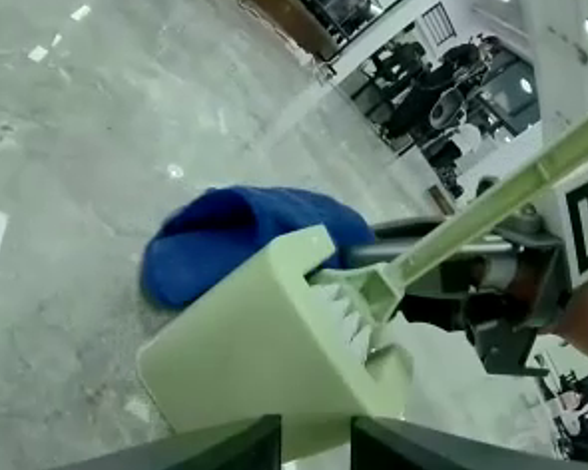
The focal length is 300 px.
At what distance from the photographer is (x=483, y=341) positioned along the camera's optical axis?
0.180 metres

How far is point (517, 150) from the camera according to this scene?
5551 millimetres

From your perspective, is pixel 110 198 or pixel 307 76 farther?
pixel 307 76

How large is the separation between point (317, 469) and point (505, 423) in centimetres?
81.4

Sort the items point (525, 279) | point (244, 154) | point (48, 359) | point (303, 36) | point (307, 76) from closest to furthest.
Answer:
point (48, 359) → point (525, 279) → point (244, 154) → point (307, 76) → point (303, 36)

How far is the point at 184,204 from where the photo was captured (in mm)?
264

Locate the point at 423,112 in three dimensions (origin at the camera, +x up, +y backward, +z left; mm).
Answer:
(1317, -2925, -1332)

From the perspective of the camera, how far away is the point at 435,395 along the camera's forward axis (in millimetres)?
406

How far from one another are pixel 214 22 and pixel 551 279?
0.972 meters

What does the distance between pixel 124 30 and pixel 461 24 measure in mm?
7432

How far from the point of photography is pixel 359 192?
78.1 centimetres

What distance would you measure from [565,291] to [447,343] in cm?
54.7

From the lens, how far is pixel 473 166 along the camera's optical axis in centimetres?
621.0

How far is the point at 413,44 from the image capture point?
425.4 centimetres

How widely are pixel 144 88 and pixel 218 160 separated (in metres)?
0.124

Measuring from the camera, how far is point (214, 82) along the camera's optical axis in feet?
1.611

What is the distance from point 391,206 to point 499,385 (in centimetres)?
75.3

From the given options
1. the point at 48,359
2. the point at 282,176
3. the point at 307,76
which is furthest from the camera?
the point at 307,76

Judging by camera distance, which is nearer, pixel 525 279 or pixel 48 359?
pixel 48 359

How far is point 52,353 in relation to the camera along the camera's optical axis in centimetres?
12.1

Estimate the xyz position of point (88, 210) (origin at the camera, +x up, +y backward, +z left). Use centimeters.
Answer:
(2.0, -18.7, 14.0)

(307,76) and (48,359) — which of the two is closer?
(48,359)

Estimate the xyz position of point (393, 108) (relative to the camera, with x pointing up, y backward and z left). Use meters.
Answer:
(1.545, -3.413, -1.170)
